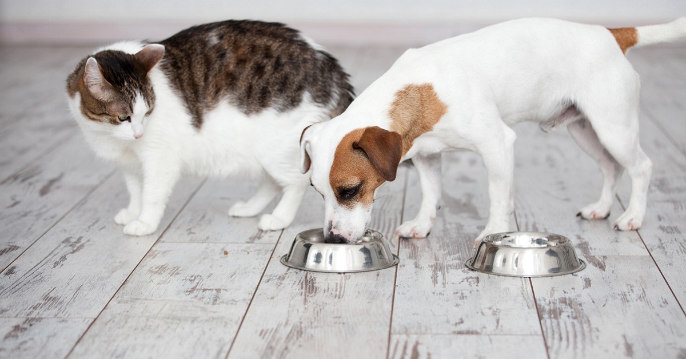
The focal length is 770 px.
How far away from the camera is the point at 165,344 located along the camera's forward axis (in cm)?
197

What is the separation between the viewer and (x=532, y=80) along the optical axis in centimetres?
267

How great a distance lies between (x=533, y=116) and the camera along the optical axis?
2803 millimetres

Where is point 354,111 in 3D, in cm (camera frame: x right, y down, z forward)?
(4, -21, 244)

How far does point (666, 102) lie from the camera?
5.06m

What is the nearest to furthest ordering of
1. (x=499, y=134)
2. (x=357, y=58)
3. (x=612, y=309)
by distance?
(x=612, y=309), (x=499, y=134), (x=357, y=58)

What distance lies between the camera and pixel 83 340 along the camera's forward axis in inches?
78.7

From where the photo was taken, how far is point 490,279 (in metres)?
2.36

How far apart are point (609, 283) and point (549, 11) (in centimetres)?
506

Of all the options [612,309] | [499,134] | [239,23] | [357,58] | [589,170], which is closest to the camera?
[612,309]

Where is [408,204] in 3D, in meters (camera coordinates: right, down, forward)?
(0.28, 0.11, 3.27)

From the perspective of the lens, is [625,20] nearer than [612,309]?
No

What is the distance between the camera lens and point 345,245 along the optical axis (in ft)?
7.99

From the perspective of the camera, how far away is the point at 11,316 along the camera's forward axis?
2.15 m

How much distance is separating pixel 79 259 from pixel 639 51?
230 inches

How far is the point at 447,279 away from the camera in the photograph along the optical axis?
7.82 feet

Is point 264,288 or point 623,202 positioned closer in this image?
point 264,288

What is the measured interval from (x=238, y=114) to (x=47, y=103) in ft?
9.54

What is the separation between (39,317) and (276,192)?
121cm

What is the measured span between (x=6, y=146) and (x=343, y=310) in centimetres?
280

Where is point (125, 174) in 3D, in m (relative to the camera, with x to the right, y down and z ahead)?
(-0.85, -0.02, 3.03)

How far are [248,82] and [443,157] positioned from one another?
1.52 meters

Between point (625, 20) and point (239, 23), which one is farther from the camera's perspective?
point (625, 20)
